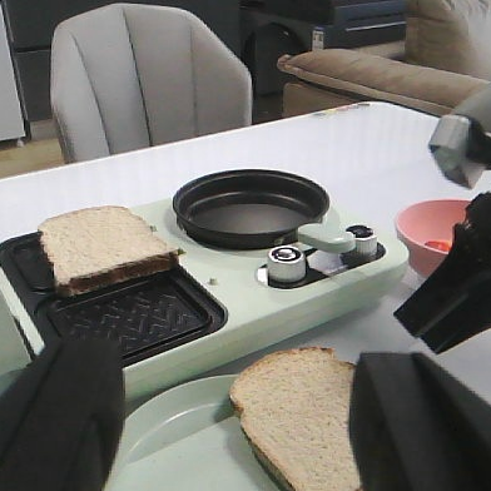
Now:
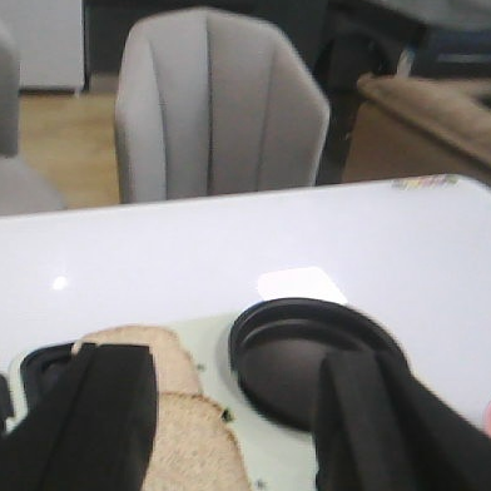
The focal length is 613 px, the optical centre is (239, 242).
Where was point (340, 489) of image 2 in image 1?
on the gripper
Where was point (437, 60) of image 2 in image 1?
[346, 31]
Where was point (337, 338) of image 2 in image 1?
[269, 197]
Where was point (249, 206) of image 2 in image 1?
[186, 144]
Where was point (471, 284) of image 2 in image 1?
[388, 165]
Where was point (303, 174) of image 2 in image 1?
hidden
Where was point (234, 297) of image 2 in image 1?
hidden
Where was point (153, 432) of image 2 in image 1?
on the gripper
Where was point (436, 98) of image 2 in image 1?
[349, 59]
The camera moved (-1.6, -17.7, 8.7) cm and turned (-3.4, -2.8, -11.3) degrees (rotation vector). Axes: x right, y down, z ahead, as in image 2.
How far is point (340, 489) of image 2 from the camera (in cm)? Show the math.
Same point in image 1: it moves with the camera, so can't triangulate
Depth: about 9.2 cm
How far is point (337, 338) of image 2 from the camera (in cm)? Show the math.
Same point in image 1: (269, 197)
Lens distortion: small
With the camera's turn undone = (269, 197) rotated by (3.4, 2.8, 11.3) degrees = (311, 170)
Parallax in y = 170 - 338 = -168 px
Pixels from centre = 170 - 242 = -72 px
Depth = (focal length * move down - pixels from centre * move ahead) / parallax = (613 * (-17.7) - (-72) * 8.7) / (-168) = (-10850.1 - (-626.4)) / (-168) = -10223.7 / (-168) = 60.9 cm
